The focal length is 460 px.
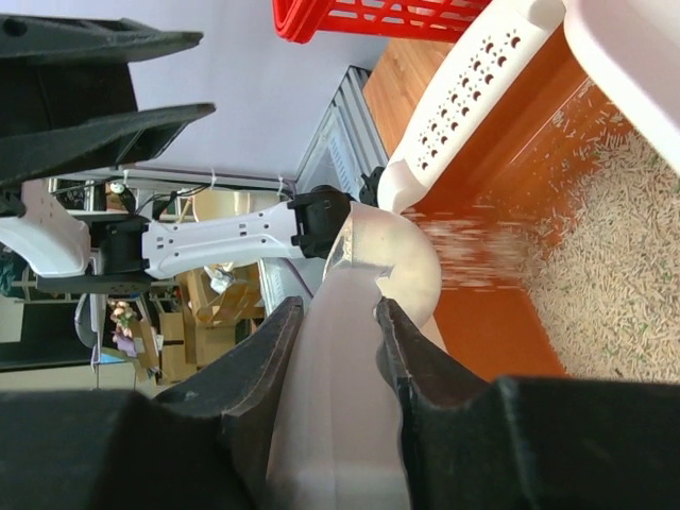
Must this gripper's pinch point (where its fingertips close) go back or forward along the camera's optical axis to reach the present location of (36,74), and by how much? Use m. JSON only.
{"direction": "forward", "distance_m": 0.078}

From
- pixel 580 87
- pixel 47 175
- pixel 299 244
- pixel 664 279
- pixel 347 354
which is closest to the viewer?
pixel 347 354

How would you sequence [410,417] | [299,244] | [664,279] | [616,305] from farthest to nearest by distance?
[299,244], [616,305], [664,279], [410,417]

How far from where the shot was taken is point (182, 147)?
2.712 ft

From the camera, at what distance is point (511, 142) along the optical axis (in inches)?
17.40

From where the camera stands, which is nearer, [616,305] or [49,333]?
[616,305]

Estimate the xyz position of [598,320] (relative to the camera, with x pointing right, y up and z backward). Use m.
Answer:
(0.210, -0.053, -0.368)

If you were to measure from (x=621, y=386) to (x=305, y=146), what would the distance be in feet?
2.977

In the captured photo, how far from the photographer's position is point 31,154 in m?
0.219

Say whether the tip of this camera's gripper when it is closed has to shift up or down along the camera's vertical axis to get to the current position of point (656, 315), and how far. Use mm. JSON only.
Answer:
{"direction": "down", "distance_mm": 26}

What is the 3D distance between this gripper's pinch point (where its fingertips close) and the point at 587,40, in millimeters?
189

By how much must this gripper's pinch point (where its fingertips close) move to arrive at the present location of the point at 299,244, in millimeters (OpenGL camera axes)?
(-43, 29, -403)

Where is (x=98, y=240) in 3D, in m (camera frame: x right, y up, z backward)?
(-0.296, 0.018, -0.555)

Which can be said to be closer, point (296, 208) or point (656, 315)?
point (656, 315)

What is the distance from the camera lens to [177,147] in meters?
0.824

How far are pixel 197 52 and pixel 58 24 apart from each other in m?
0.508

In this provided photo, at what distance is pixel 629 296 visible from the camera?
344mm

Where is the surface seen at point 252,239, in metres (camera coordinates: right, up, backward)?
(-0.107, 0.019, -0.559)

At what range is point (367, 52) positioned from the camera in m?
0.753

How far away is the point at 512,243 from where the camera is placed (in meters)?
0.453

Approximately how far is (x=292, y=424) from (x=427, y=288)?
0.324 feet

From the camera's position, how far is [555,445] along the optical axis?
31 mm

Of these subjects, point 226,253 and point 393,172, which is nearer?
point 393,172

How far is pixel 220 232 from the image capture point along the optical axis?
22.25 inches

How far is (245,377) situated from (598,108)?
402mm

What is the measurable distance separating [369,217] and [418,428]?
131 millimetres

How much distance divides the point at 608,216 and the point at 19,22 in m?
0.404
